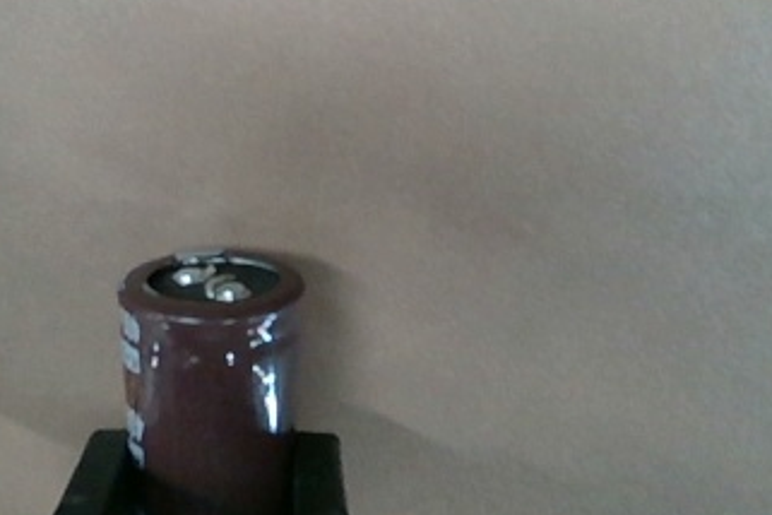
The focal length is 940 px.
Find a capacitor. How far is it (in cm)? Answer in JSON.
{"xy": [210, 318], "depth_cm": 13.9}
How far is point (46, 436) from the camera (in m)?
0.181
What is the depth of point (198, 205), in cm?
16.8
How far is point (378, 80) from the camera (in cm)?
16.0
